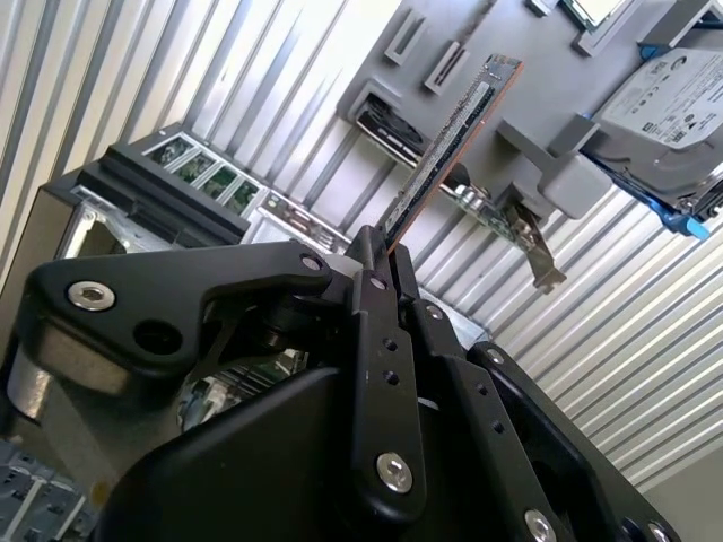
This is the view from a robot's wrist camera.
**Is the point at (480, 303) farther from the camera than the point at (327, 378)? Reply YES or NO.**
YES

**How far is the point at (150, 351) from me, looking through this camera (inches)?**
2.7 in

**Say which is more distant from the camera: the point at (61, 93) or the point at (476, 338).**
the point at (476, 338)

